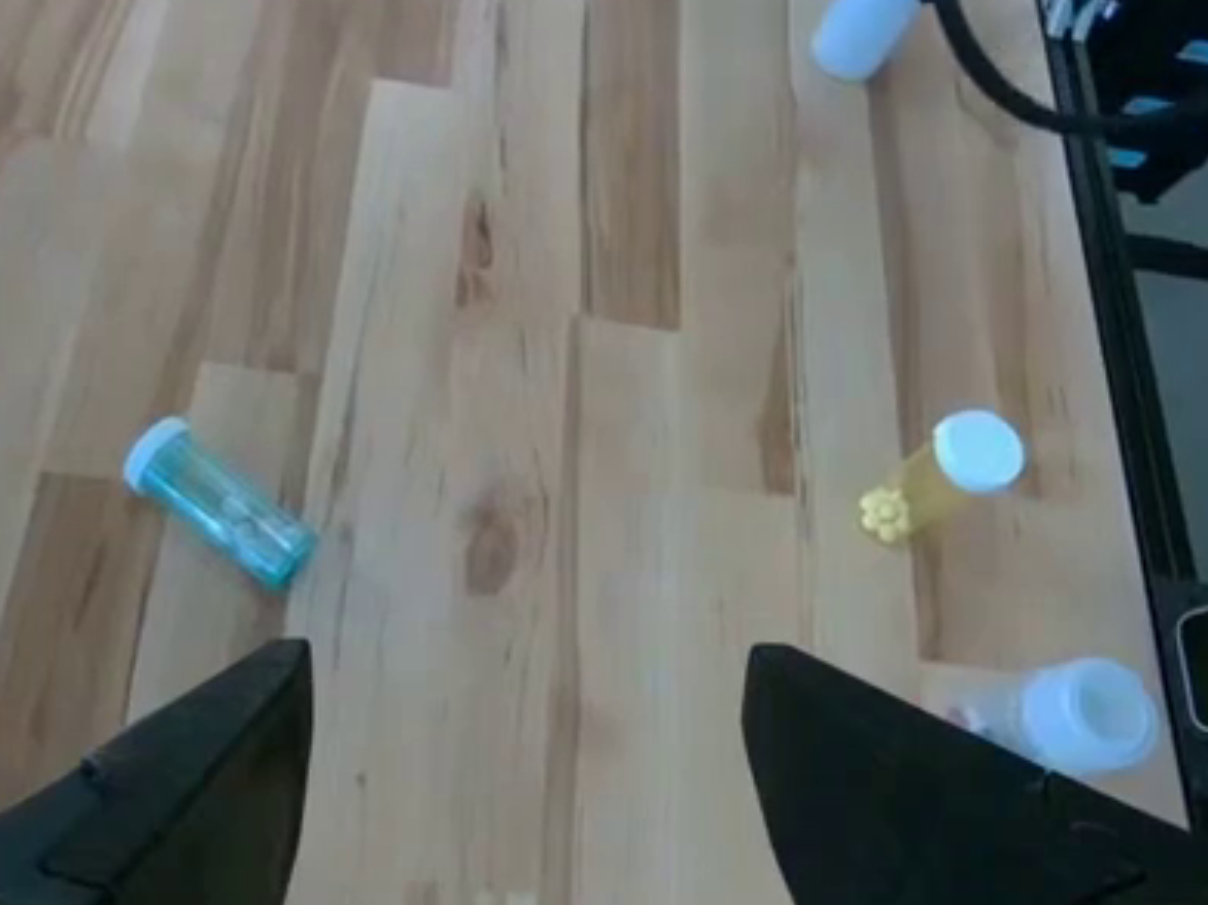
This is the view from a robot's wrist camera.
> What's the distance between the white bottle at pixel (872, 10) and the broad white cap at pixel (977, 443)? Round it. Say it as you would aloud.
nine inches
> Of the two, the broad white cap at pixel (977, 443) and the white bottle at pixel (872, 10), which one is farther back?
the white bottle
> What's the broad white cap at pixel (977, 443)'s width? Round it. Say it as you would aloud.
one inch
